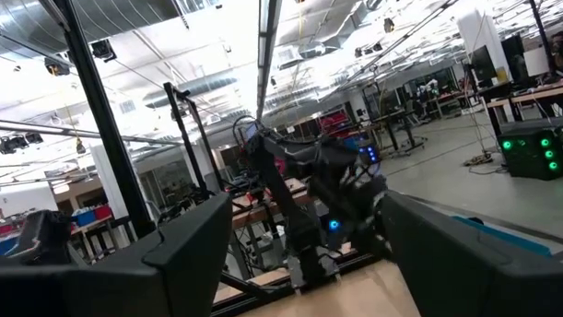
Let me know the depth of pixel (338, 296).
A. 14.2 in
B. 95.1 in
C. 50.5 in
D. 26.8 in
D
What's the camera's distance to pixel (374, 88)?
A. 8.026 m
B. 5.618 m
B
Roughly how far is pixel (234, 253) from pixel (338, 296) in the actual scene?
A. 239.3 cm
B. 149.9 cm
B
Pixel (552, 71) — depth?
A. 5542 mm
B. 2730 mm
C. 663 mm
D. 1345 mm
B
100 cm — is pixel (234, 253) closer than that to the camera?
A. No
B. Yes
A
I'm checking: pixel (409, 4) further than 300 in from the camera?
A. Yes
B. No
B
